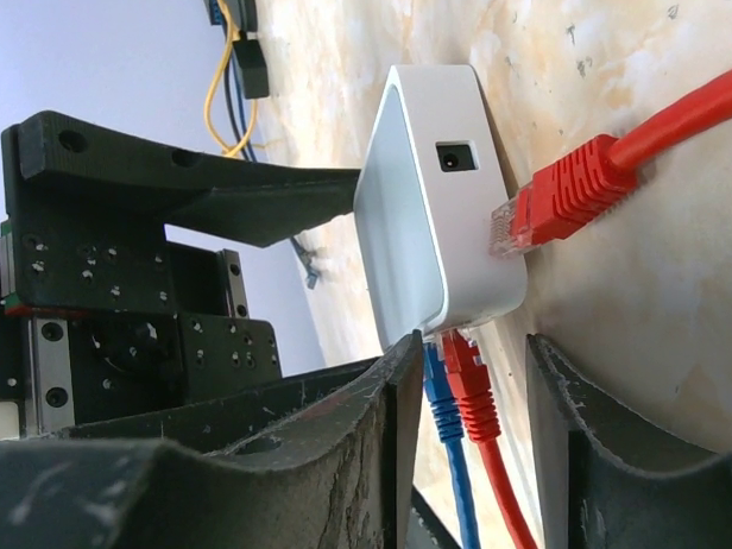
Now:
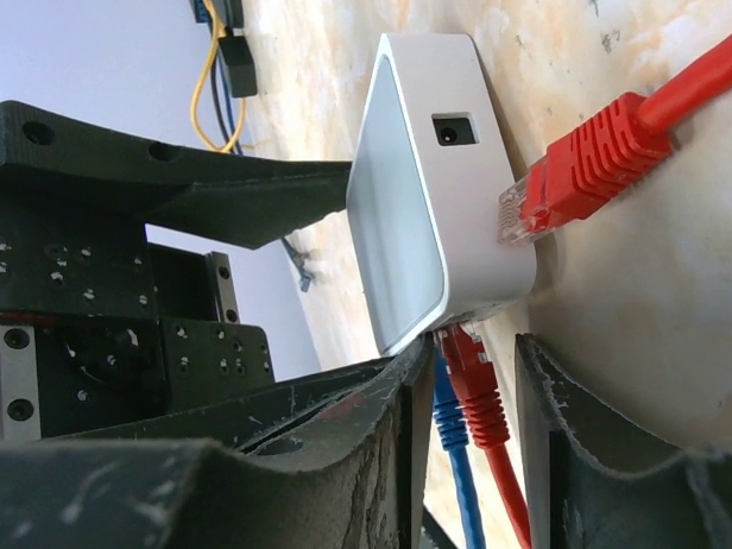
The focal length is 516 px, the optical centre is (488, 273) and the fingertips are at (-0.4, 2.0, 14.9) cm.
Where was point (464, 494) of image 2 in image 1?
[458, 484]
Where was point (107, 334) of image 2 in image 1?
[128, 327]
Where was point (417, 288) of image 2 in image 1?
[419, 293]
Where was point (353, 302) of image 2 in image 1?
[358, 299]
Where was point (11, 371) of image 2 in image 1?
[47, 361]
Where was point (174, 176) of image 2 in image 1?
[193, 181]
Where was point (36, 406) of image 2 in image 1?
[70, 394]
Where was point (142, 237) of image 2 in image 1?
[161, 236]
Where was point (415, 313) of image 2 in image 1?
[417, 317]
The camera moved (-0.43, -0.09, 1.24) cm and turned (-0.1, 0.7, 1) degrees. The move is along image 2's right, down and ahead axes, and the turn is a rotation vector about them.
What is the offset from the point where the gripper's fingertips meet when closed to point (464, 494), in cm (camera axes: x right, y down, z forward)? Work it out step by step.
Match in image 1: (458, 484)
Lens distortion: too large to triangulate
Depth ≈ 15.8 cm
Right of the camera = (x - centre x) · depth / focal length = (464 - 488) · 15.8 / 516 = -0.7 cm
Down from the camera = (y - centre y) · depth / focal length = (494 - 273) · 15.8 / 516 = 6.8 cm
Offset = (right, down, depth) - fingertips = (-0.7, 6.8, 15.8) - (-0.4, 2.0, 14.9) = (-0.3, 4.8, 0.9) cm
Between the fingers? no
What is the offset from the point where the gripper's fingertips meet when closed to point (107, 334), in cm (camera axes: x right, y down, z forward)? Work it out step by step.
Match in image 1: (128, 327)
Lens distortion: small
Corrected for the turn = (128, 327) rotated by (0.1, -0.7, -1) degrees = (120, 333)
Disparity in x = 120 - 107 = 13 px
Pixels from centre = 120 - 488 = -368 px
Depth = (focal length · move right - pixels from centre · move ahead) / disparity = (516 · (-0.43) - (-368) · 1.24) / 13 = (-221.88 - (-456.32)) / 13 = 234.44 / 13 = 18.0 cm
Right of the camera ≈ -13.5 cm
Down from the camera ≈ 2.2 cm
Offset = (right, down, depth) - fingertips = (-13.5, 2.2, 18.0) - (-0.4, 2.0, 14.9) = (-13.1, 0.2, 3.1) cm
Between the fingers? no
